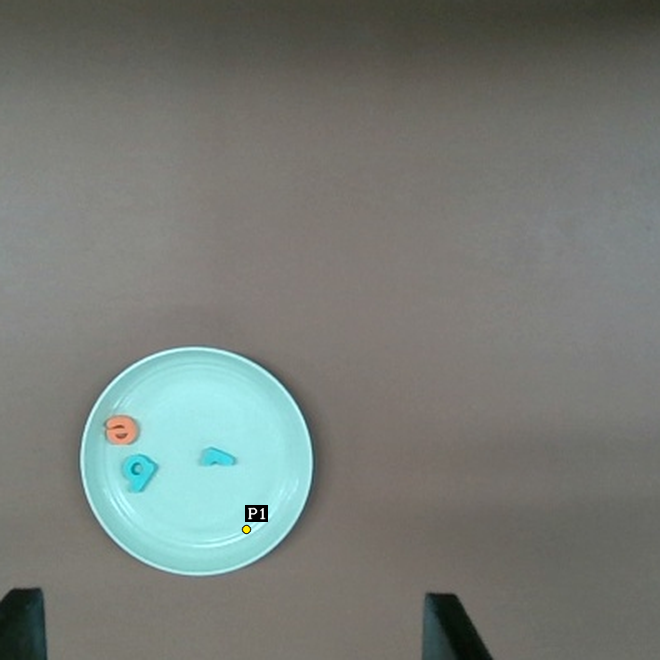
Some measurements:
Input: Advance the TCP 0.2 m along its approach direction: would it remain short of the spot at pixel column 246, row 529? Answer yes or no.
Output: yes
